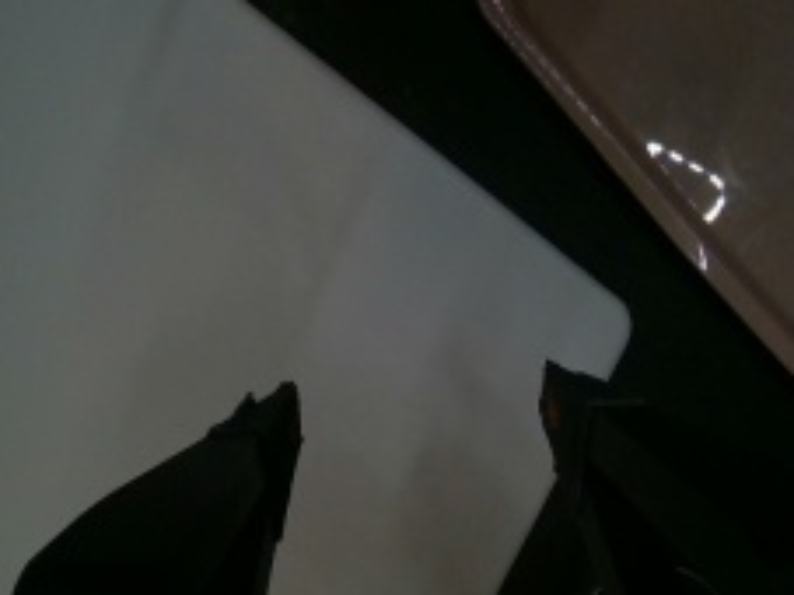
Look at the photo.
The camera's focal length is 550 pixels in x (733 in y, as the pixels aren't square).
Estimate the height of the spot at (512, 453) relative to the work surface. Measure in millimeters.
0
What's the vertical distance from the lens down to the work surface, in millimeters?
204
